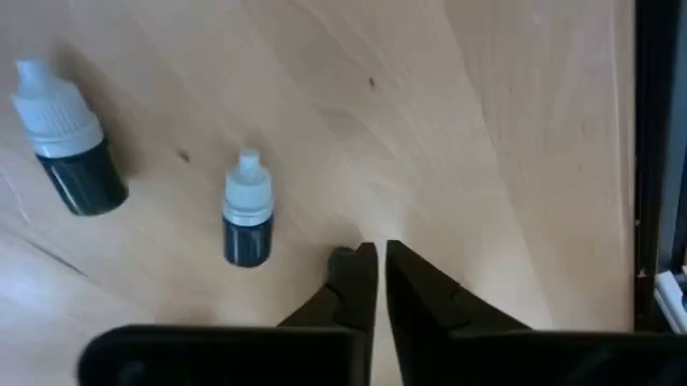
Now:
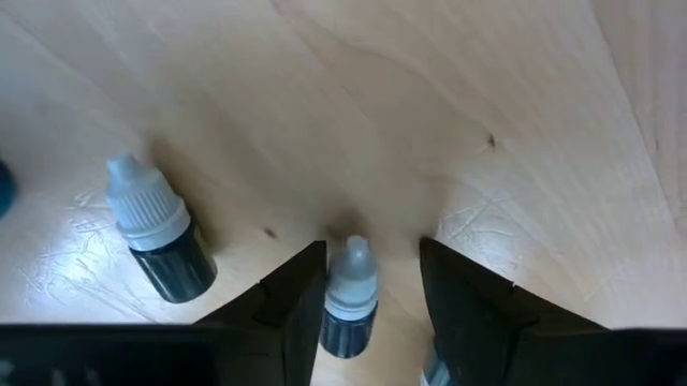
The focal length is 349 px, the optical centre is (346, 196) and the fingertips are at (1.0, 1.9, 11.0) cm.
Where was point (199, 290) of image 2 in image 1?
[107, 205]
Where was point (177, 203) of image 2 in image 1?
[90, 117]
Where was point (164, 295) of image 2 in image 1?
[71, 207]
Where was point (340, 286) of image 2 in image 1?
[234, 192]
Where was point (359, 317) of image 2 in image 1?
[253, 224]
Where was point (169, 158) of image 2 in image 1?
[84, 72]
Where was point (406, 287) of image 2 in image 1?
[304, 212]
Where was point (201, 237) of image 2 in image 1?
[115, 155]
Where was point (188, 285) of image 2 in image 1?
[96, 200]
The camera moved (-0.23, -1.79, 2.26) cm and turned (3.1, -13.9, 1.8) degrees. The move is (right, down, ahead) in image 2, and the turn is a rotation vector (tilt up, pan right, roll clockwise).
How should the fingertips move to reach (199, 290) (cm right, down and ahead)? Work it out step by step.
In image 1: (107, 205)
Lens distortion: small
Without the rotation = (107, 205) rotated by (-3.1, 13.9, -1.8) degrees = (216, 227)
Parallax in y = 227 - 290 = -63 px
Pixels from centre = 227 - 196 = 31 px
Depth = (focal length * move down - pixels from centre * move ahead) / parallax = (349 * (-1.79) - 31 * 2.26) / (-63) = (-624.71 - 70.06) / (-63) = -694.77 / (-63) = 11.0 cm
Right of the camera = (x - centre x) * depth / focal length = (199 - 346) * 11.0 / 349 = -4.6 cm
Down from the camera = (y - centre y) * depth / focal length = (290 - 196) * 11.0 / 349 = 3.0 cm
From the fingertips = (right, down, depth) - fingertips = (-4.6, 3.0, 11.0) - (1.0, 1.9, 11.0) = (-5.6, 1.1, 0.0) cm
Between the fingers? no
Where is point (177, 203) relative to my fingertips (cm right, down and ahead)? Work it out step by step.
In image 1: (90, 117)
Lens distortion: small
Without the rotation = (90, 117) rotated by (-3.1, 13.9, -1.8) degrees = (202, 151)
Parallax in y = 151 - 203 = -52 px
Pixels from centre = 151 - 196 = -45 px
Depth = (focal length * move down - pixels from centre * move ahead) / parallax = (349 * (-1.79) - (-45) * 2.26) / (-52) = (-624.71 - (-101.7)) / (-52) = -523.01 / (-52) = 10.1 cm
Right of the camera = (x - centre x) * depth / focal length = (177 - 346) * 10.1 / 349 = -4.9 cm
Down from the camera = (y - centre y) * depth / focal length = (203 - 196) * 10.1 / 349 = 0.2 cm
From the fingertips = (right, down, depth) - fingertips = (-4.9, 0.2, 10.1) - (1.0, 1.9, 11.0) = (-5.9, -1.7, -0.9) cm
Between the fingers? no
